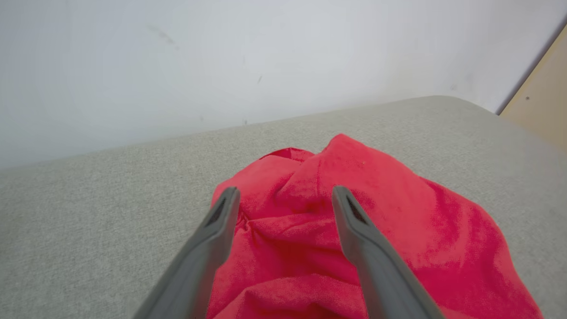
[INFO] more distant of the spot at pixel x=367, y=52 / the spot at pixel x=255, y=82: the spot at pixel x=367, y=52
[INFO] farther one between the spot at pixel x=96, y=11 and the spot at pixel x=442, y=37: the spot at pixel x=442, y=37
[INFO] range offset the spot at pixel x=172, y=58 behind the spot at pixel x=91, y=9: 0.073 meters
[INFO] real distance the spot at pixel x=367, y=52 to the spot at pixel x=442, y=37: 0.235 meters
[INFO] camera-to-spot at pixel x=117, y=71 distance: 0.318 meters
